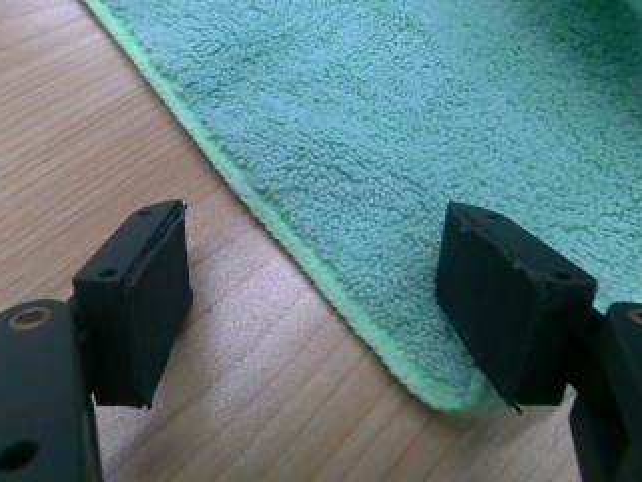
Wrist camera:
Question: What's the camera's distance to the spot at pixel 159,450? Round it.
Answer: 0.09 m

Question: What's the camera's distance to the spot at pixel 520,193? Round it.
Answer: 0.11 m

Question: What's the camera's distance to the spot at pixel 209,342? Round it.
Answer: 0.10 m

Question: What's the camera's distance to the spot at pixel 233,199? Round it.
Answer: 0.11 m

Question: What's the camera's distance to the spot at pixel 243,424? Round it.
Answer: 0.09 m

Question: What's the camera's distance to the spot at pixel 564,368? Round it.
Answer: 0.07 m

